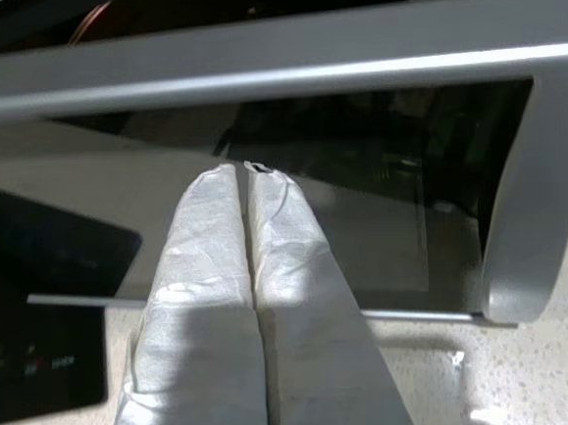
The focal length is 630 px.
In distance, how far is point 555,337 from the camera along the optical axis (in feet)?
1.46

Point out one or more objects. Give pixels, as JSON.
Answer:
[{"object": "door", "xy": [535, 193]}]

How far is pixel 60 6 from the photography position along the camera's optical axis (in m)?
0.30

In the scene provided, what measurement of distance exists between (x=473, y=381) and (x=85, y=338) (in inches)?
11.91

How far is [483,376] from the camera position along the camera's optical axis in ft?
1.46

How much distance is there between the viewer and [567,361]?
0.44 metres

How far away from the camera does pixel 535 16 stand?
192 mm

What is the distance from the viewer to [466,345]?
45.4cm

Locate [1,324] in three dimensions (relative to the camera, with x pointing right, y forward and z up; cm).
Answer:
(-26.0, 54.7, -10.4)

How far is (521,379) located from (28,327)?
0.39 meters

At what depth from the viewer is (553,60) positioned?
0.615 feet

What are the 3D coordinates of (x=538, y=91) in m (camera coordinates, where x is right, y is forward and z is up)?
(0.072, 0.197, 0.035)

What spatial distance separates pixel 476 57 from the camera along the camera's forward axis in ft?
0.63
